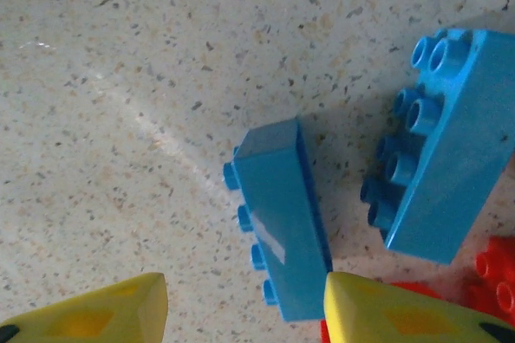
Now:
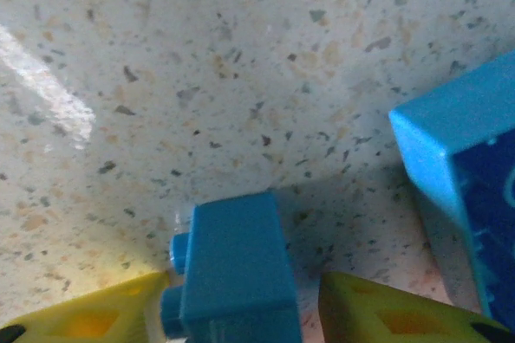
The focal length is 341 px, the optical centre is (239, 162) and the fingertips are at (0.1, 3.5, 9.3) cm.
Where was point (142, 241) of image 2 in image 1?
[217, 158]
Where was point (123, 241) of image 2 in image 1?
[205, 158]
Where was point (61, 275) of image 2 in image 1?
[168, 184]
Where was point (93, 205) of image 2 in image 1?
[188, 132]
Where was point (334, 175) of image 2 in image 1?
[340, 104]
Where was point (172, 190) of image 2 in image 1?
[234, 120]
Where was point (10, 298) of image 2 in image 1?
[139, 201]
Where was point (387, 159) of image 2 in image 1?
[377, 91]
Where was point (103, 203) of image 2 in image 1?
[194, 130]
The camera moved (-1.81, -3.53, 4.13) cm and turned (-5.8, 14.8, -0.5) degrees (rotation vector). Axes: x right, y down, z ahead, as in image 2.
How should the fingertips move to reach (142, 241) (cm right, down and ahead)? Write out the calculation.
Match in image 1: (217, 158)
Lens distortion: small
With the camera's turn undone = (217, 158) rotated by (5.8, -14.8, 0.5) degrees = (125, 121)
Parallax in y = 121 - 241 = -120 px
Pixels from centre = 121 - 162 = -41 px
Depth = (focal length × move down - pixels from centre × move ahead) / parallax = (341 × (-3.53) - (-41) × 4.13) / (-120) = (-1203.73 - (-169.33)) / (-120) = -1034.4 / (-120) = 8.6 cm
Right of the camera = (x - centre x) × depth / focal length = (142 - 239) × 8.6 / 341 = -2.4 cm
Down from the camera = (y - centre y) × depth / focal length = (241 - 162) × 8.6 / 341 = 2.0 cm
From the fingertips = (right, down, depth) - fingertips = (-2.4, 2.0, 8.6) - (0.1, 3.5, 9.3) = (-2.5, -1.5, -0.7) cm
Between the fingers? maybe
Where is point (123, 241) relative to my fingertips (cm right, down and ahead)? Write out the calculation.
Match in image 1: (205, 158)
Lens distortion: small
With the camera's turn undone = (205, 158) rotated by (5.8, -14.8, 0.5) degrees = (111, 121)
Parallax in y = 121 - 241 = -120 px
Pixels from centre = 121 - 162 = -41 px
Depth = (focal length × move down - pixels from centre × move ahead) / parallax = (341 × (-3.53) - (-41) × 4.13) / (-120) = (-1203.73 - (-169.33)) / (-120) = -1034.4 / (-120) = 8.6 cm
Right of the camera = (x - centre x) × depth / focal length = (123 - 239) × 8.6 / 341 = -2.9 cm
Down from the camera = (y - centre y) × depth / focal length = (241 - 162) × 8.6 / 341 = 2.0 cm
From the fingertips = (right, down, depth) - fingertips = (-2.9, 2.0, 8.6) - (0.1, 3.5, 9.3) = (-3.0, -1.5, -0.7) cm
Between the fingers? maybe
